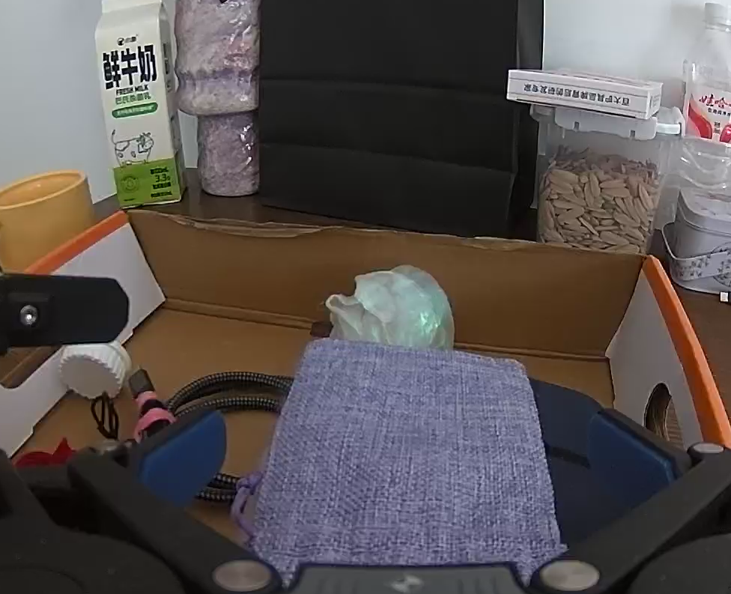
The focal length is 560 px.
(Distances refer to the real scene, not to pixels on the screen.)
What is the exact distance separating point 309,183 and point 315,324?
0.224 metres

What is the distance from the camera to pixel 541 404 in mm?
223

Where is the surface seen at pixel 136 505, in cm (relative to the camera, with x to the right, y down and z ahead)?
(-3.3, 3.0, 7.1)

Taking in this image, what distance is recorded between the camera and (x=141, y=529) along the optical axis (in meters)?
0.065

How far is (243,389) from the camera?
286 mm

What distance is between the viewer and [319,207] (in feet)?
1.742

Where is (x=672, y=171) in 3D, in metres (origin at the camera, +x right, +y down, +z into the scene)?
(0.260, -0.106, 0.416)

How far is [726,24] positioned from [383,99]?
0.313 metres

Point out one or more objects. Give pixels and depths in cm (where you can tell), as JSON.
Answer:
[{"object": "crumpled plastic ball", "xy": [401, 310], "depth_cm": 26.4}, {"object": "cable", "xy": [228, 403]}, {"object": "red rose", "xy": [49, 452]}, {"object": "purple cloth pouch", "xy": [408, 437]}, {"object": "box", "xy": [393, 250], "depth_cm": 30.4}]

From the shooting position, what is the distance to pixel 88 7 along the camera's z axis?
70.8cm

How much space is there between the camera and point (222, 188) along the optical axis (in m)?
0.586

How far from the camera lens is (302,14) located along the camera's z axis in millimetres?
460

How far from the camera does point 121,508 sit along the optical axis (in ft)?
0.228

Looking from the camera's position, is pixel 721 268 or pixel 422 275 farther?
pixel 721 268

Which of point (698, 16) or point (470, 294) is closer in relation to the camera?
point (470, 294)

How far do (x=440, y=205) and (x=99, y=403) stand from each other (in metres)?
0.315

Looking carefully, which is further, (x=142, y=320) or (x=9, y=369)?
(x=142, y=320)

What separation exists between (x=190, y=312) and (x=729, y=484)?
34.3 cm
